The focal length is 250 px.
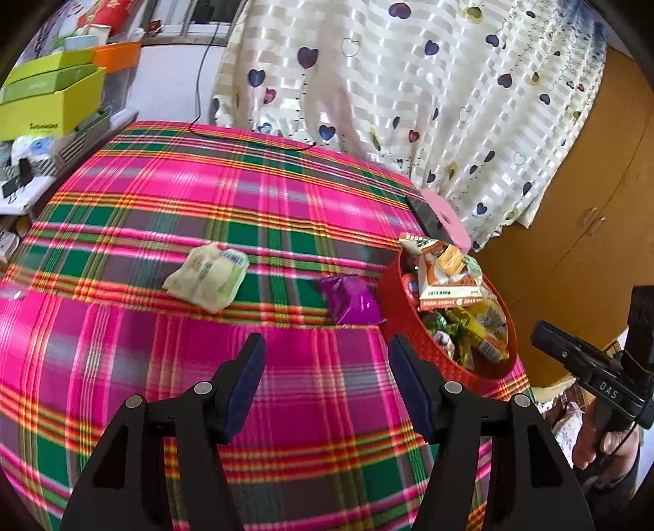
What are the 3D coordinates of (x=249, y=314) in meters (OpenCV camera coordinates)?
(-0.069, 0.037, 0.220)

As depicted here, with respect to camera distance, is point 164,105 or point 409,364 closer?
point 409,364

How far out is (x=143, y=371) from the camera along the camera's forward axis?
0.147 meters

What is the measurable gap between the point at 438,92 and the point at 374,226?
1.818ft

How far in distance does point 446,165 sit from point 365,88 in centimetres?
41.4

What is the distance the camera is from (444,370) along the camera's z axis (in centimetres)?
20.6

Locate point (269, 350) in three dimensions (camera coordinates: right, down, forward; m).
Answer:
(-0.048, 0.065, 0.205)

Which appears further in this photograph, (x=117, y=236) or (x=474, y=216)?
(x=474, y=216)

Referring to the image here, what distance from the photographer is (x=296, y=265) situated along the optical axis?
0.282 metres

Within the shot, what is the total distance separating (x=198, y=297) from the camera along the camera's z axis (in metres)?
0.194

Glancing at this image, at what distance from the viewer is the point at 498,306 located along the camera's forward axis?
10.97 inches

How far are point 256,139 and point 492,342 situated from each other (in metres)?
0.558

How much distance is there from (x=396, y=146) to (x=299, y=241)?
591mm

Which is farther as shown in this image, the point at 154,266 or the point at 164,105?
the point at 164,105

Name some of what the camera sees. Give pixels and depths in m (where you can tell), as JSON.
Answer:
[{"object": "pale green packet", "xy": [209, 274], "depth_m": 0.206}, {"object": "black phone", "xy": [427, 217], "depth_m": 0.509}, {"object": "red round basket", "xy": [413, 339]}, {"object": "heart-patterned curtain", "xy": [409, 82], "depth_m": 0.515}, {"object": "orange-and-white biscuit packet", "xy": [446, 274], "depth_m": 0.238}, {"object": "purple packet", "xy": [352, 300], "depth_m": 0.234}]

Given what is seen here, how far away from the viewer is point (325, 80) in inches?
19.23

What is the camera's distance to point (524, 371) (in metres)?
0.317

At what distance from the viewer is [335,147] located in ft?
2.145
